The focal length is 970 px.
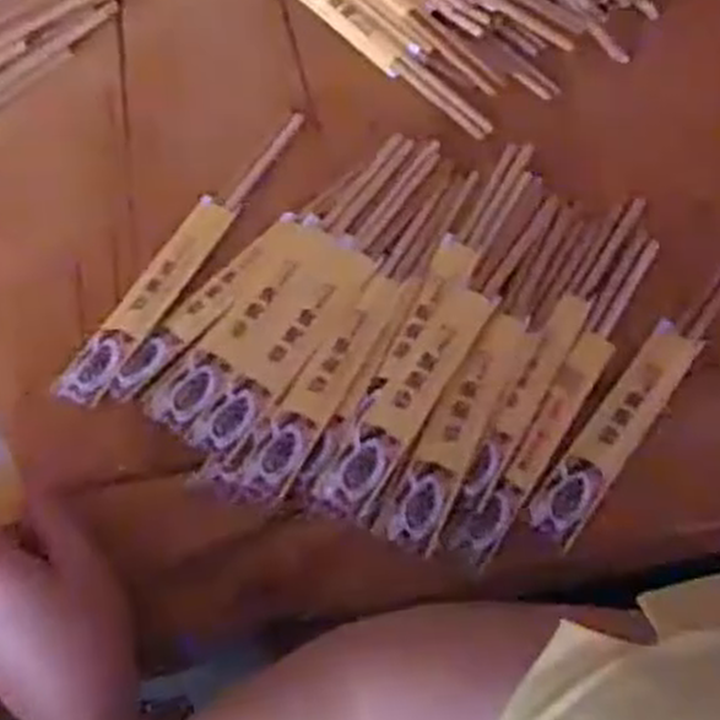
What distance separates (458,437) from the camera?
536mm

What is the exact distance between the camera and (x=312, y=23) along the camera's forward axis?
71.9cm

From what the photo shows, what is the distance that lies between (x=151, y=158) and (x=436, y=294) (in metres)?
0.222

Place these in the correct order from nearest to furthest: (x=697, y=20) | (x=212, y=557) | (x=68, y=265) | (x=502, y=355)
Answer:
1. (x=212, y=557)
2. (x=502, y=355)
3. (x=68, y=265)
4. (x=697, y=20)

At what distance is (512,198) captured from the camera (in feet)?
2.020

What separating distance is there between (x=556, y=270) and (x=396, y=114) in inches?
6.67

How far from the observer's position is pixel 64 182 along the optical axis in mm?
652

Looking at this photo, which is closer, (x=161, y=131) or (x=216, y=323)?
(x=216, y=323)

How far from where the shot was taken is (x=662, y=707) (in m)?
0.249

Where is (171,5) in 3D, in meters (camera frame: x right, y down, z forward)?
(-0.145, -0.273, 0.744)

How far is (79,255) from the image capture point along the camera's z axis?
62.4 centimetres

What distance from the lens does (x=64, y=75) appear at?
2.311 ft

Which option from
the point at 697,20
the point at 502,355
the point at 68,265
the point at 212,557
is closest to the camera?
the point at 212,557

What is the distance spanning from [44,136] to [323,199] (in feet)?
0.659

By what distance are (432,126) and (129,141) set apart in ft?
0.675

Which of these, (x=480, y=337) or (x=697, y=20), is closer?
(x=480, y=337)

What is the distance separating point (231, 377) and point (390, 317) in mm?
97

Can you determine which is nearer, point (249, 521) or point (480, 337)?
point (249, 521)

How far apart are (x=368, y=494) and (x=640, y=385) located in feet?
0.560

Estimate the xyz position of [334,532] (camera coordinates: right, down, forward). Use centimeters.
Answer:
(-1.2, 8.7, 50.7)

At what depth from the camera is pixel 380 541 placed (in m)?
0.500

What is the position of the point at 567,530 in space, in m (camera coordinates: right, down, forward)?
(0.111, 0.091, 0.517)

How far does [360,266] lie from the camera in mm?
595
